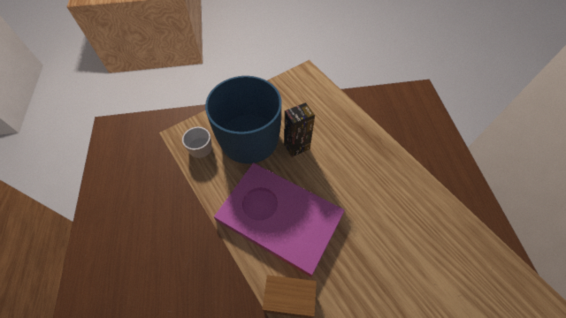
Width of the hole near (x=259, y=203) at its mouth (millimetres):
44mm
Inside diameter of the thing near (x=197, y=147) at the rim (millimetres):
34mm
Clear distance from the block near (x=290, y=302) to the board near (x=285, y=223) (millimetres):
9mm
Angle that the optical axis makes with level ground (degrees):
59 degrees
